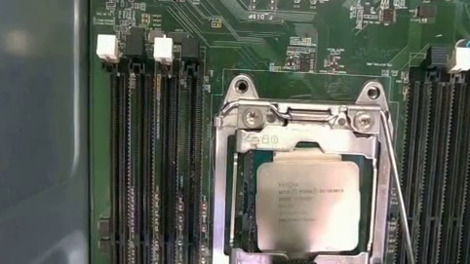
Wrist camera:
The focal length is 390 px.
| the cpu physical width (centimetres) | 4 |
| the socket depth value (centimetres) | 17 |
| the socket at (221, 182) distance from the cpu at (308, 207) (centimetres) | 4 |
